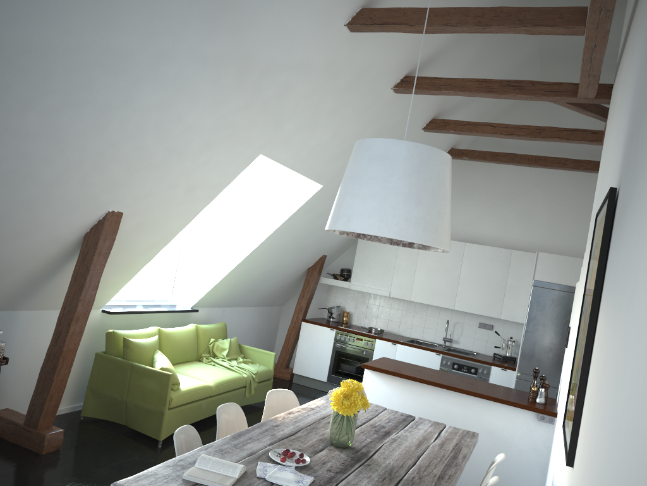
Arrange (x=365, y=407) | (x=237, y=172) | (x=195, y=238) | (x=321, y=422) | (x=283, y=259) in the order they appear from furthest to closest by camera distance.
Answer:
(x=283, y=259)
(x=195, y=238)
(x=237, y=172)
(x=321, y=422)
(x=365, y=407)

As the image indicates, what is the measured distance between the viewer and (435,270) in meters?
7.59

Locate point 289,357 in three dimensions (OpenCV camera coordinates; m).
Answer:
(-0.49, 1.66, 8.15)

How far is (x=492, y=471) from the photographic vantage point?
3.39 m

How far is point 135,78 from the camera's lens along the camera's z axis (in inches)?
129

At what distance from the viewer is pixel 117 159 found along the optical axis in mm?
3763

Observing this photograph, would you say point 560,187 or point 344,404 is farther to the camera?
point 560,187

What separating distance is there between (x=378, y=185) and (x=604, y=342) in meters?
1.30

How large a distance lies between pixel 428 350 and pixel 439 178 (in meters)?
4.75

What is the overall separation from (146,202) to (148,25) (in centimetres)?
164

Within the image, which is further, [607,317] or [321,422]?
[321,422]

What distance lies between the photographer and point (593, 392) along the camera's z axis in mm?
2019

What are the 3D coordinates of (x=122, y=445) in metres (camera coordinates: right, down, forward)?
(-1.65, 1.66, 4.60)

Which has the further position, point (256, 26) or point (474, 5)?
point (474, 5)

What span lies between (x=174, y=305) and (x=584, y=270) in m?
4.45

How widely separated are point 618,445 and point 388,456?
198 centimetres

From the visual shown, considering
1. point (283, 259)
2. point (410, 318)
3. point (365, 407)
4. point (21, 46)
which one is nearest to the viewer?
point (21, 46)

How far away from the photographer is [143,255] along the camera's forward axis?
499cm

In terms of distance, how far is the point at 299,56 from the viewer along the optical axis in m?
4.06

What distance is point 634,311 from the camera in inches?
54.7

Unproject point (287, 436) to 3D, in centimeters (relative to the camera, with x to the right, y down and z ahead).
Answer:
(-20, 108, 313)

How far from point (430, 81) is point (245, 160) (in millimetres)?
1865

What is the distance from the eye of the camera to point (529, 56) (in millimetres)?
6763
